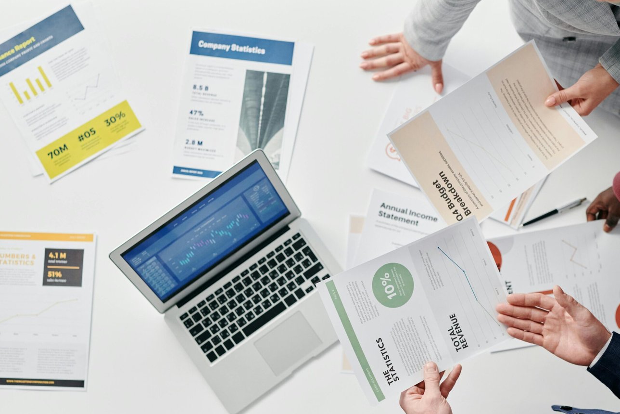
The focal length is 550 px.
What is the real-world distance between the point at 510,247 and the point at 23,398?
38.5 inches

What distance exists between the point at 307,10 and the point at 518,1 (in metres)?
0.42

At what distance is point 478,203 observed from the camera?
960mm

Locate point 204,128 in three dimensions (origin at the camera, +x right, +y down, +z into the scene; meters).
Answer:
(-0.21, -0.16, 1.13)

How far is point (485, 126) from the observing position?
949 mm

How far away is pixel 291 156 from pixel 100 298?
465mm

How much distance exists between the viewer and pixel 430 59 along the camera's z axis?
1.08 meters

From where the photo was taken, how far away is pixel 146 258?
3.15ft

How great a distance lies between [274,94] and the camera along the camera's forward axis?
1.12m

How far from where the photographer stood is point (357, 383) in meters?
1.04

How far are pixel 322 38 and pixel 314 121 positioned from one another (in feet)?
0.59

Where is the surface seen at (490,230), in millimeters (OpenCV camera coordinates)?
(356, 47, 1071)

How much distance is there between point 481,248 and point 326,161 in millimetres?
361

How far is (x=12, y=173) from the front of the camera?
115 cm

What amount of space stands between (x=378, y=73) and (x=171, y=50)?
0.43 metres

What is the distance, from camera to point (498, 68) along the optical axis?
930 millimetres

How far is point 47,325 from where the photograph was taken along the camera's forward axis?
3.59 feet

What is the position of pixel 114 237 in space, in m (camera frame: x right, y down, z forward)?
(-0.39, 0.06, 1.12)
